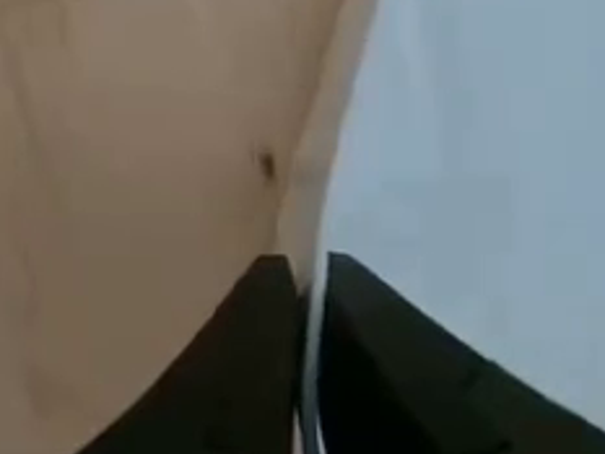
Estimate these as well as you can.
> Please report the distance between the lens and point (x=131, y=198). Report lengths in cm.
16.6
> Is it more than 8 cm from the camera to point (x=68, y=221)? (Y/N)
Y.
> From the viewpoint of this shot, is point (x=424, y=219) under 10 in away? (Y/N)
Y.
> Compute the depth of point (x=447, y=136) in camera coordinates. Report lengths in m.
0.177
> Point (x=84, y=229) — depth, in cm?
16.4
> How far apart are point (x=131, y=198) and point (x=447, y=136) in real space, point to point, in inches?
2.6
